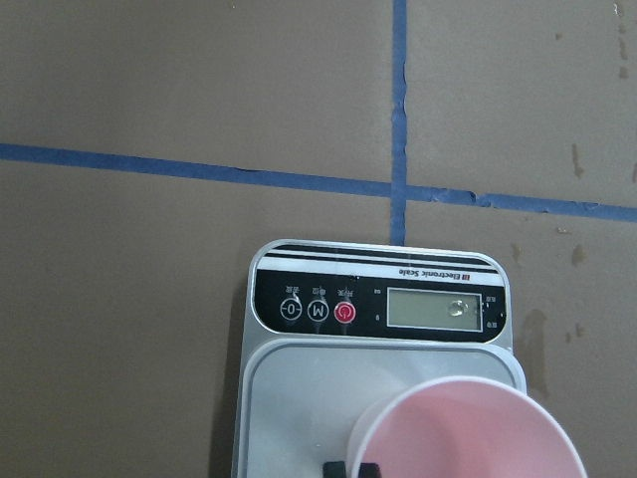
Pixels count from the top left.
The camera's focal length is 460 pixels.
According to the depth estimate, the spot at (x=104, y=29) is 0.295 m from the camera.
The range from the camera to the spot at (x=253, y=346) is 0.243 m.
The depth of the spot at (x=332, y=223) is 0.282 m.
